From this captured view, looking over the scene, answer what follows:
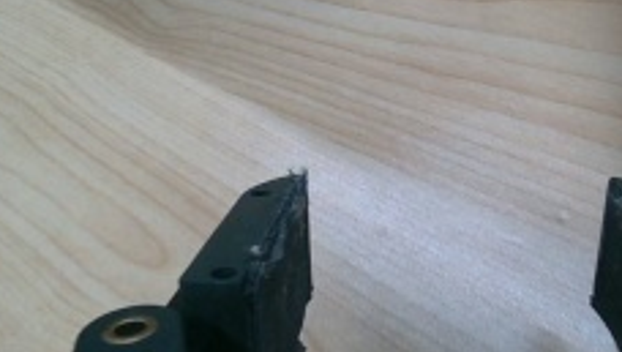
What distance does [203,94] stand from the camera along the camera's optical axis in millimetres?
171

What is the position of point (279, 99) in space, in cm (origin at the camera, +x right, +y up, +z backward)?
(-0.8, 2.0, -16.5)

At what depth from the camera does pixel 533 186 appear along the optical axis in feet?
0.444

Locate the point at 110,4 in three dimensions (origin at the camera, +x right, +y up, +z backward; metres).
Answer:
(-0.061, 0.054, -0.200)

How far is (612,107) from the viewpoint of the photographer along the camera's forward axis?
5.68 inches

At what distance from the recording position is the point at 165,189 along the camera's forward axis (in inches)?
6.07

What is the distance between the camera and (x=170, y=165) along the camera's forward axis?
0.158 m

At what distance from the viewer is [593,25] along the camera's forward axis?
0.528ft

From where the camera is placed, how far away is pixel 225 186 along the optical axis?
0.496 ft

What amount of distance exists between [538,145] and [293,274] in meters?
0.081

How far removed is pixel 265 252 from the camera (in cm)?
7.7

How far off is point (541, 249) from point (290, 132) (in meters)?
0.070

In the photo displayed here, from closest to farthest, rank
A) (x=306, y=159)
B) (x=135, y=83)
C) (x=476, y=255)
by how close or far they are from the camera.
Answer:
(x=476, y=255) < (x=306, y=159) < (x=135, y=83)

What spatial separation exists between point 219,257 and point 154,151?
0.303ft

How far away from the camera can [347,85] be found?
0.163 metres

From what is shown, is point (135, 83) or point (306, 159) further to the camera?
point (135, 83)

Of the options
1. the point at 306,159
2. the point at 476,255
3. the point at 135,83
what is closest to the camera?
the point at 476,255

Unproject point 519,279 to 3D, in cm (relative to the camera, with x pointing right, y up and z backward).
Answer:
(4.5, -2.3, -12.3)

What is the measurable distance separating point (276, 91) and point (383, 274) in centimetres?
6.3

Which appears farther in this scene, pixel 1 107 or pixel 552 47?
pixel 1 107

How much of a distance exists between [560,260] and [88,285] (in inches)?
4.19

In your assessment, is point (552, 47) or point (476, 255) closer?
point (476, 255)
